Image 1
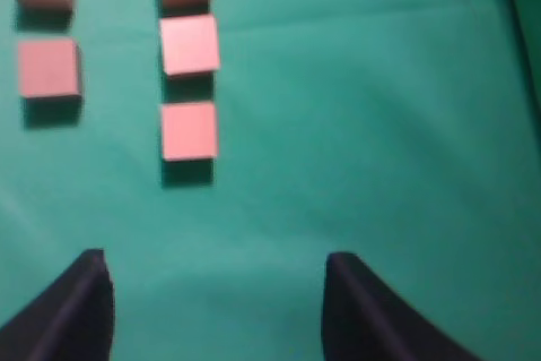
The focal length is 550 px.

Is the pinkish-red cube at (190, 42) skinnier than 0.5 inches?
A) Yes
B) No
B)
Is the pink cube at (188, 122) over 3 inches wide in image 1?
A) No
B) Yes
A)
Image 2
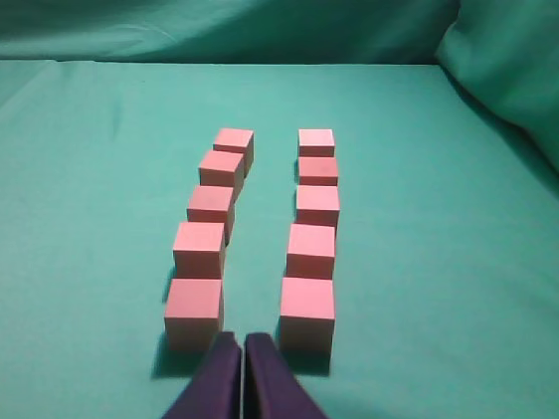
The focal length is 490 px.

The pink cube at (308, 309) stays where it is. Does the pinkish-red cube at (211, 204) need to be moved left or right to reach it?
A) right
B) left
A)
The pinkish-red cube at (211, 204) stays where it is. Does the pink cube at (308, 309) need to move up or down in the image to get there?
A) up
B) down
A)
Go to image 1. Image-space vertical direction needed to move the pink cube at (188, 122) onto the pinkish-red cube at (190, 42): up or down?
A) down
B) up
B)
